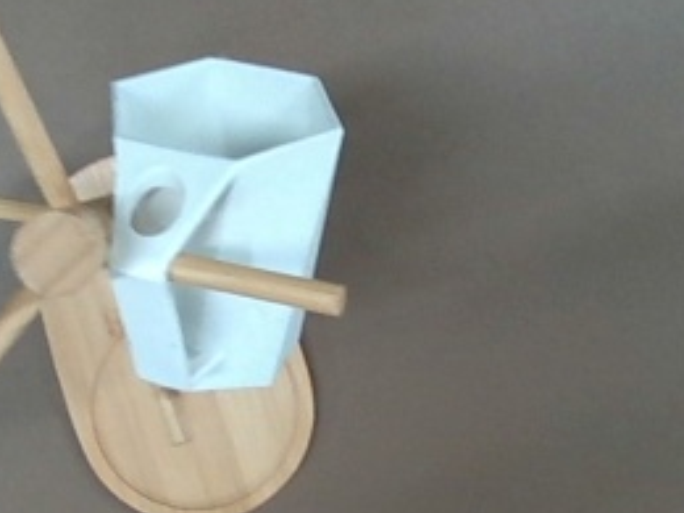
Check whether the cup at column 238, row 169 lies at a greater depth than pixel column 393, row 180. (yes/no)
No.
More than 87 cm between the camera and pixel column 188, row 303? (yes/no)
No.
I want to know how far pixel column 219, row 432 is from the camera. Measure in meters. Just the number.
0.588
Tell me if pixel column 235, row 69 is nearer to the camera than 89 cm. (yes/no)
Yes.
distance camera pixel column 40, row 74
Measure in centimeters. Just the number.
56.7
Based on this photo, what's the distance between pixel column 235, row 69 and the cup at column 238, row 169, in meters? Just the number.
0.063
